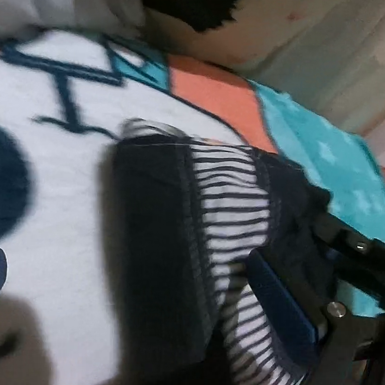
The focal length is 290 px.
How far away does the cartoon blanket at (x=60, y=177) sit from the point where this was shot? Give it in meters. Roughly 0.148 meters.
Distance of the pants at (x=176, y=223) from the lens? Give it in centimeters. Roughly 12.4 centimeters.
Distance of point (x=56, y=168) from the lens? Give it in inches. Roughly 5.9 inches.
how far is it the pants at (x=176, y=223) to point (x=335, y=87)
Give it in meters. Roughly 0.524 meters.
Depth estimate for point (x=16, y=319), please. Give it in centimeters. Roughly 10.0 centimeters.
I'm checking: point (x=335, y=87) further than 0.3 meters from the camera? Yes.
